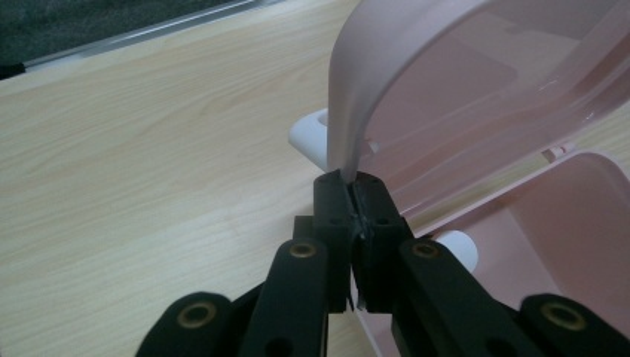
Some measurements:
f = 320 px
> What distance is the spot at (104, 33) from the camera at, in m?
Looks like 1.10m.
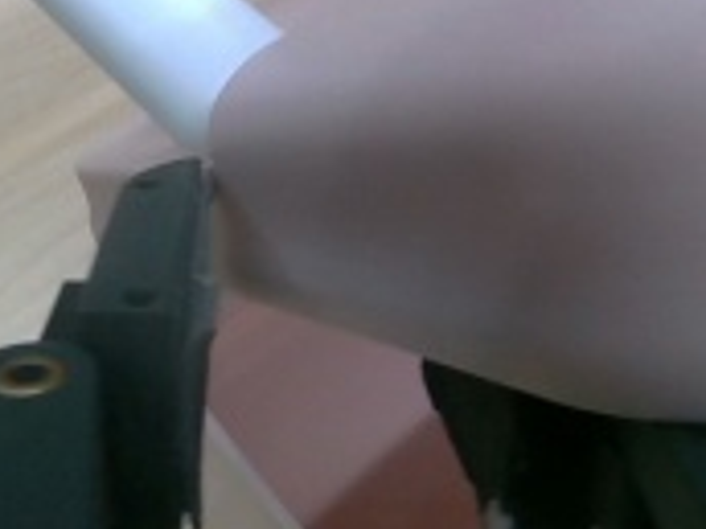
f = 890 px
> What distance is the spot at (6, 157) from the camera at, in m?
Looks like 0.32m.
